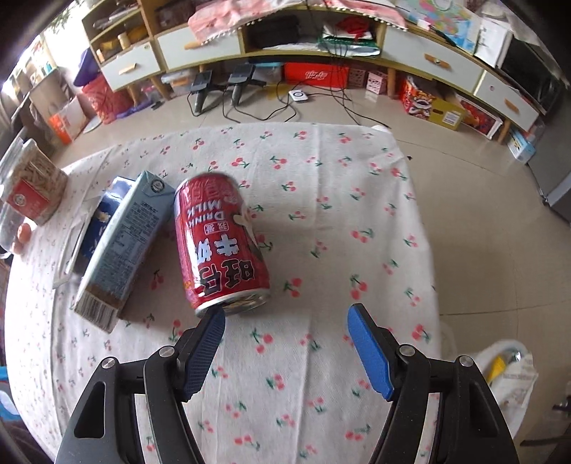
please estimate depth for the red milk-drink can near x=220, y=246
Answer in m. 0.111m
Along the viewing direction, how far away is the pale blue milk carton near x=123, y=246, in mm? 119mm
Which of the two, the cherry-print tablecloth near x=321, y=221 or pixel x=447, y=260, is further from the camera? Pixel x=447, y=260
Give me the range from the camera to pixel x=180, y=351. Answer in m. 0.072m
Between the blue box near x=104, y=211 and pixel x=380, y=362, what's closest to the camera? Pixel x=380, y=362
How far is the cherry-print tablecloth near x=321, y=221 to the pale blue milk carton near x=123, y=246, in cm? 14.4cm
